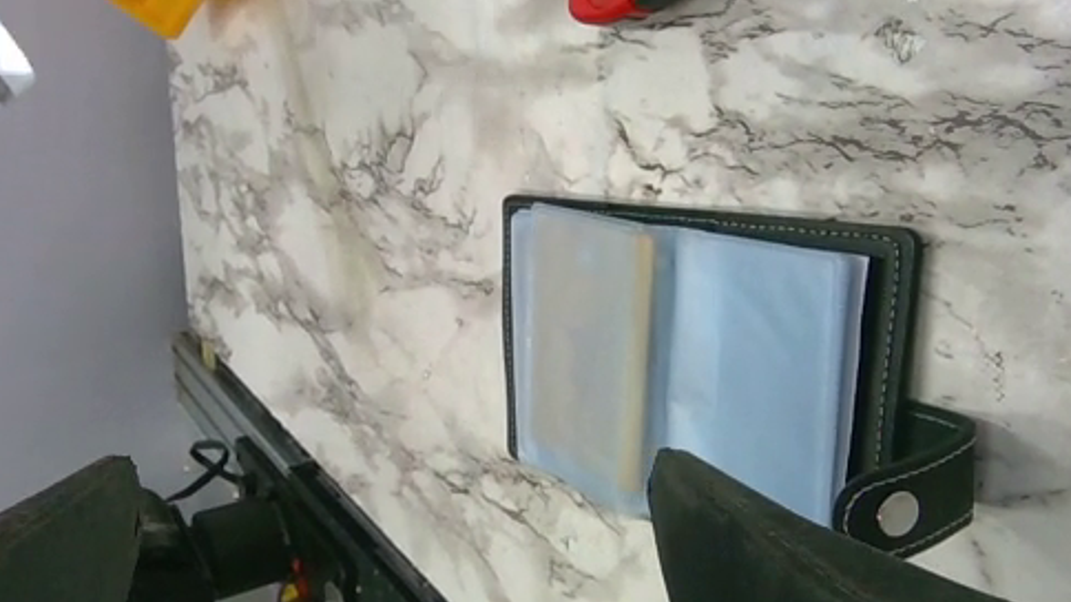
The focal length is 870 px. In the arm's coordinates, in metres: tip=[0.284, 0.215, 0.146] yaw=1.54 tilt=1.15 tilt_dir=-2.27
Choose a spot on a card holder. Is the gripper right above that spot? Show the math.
Card holder: at (906, 499)
Going straight down, the gripper lands at: (836, 365)
Error right in the image ~ 0.031 m
Error up in the image ~ -0.018 m
Image right, in the arm's axes = (cos(yaw), sin(yaw)) = (cos(1.54), sin(1.54)) = (0.031, 1.000)
Image up, in the arm's axes = (-sin(yaw), cos(yaw)) = (-1.000, 0.031)
Move = error right * image right + error up * image up = 0.031 * (0.031, 1.000) + (-0.018) * (-1.000, 0.031) = (0.019, 0.030) m
Goal = tip + move = (0.284, 0.215) + (0.019, 0.030) = (0.303, 0.245) m
Length of the move = sqrt(0.019**2 + 0.030**2) = 0.036 m
Lined up (within 0.02 m)? 0.036 >= 0.02, so no
